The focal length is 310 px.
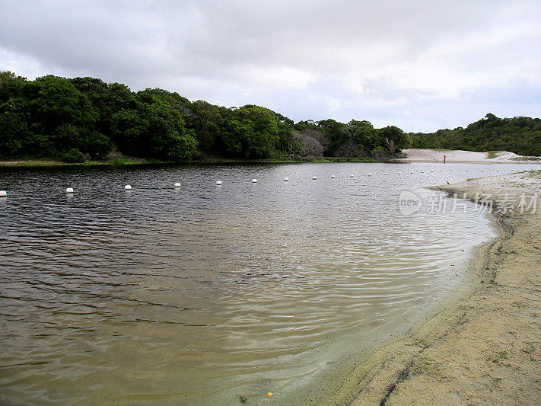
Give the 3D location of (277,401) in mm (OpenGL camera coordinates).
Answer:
(68, -2066, -3217)

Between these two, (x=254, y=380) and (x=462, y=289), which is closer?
(x=254, y=380)

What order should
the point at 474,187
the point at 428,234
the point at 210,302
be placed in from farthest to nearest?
the point at 474,187
the point at 428,234
the point at 210,302

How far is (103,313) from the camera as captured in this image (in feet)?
17.1

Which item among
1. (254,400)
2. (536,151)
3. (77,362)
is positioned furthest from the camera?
(536,151)

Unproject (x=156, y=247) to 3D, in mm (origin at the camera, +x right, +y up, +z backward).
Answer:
(-3355, -1295, -8983)

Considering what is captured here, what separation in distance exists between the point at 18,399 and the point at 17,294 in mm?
3430

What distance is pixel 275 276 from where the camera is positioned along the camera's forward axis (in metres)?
6.82

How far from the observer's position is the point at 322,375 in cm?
364

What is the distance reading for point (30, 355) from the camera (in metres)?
4.05

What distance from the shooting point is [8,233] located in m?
10.3

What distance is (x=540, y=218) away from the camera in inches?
436

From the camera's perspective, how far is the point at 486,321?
15.3 feet

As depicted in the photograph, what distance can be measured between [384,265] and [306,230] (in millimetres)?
3973

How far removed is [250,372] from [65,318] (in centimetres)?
343

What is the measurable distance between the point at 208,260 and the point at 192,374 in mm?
4245

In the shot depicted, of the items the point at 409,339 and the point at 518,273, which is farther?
the point at 518,273

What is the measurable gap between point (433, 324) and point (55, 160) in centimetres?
5288

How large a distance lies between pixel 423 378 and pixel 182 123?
60.0m

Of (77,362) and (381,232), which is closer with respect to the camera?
(77,362)

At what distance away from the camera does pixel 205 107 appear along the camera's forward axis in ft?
222

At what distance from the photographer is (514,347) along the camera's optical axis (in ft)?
12.8

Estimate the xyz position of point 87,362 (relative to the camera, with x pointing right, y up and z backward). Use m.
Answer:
(-2.33, -2.04, -3.88)
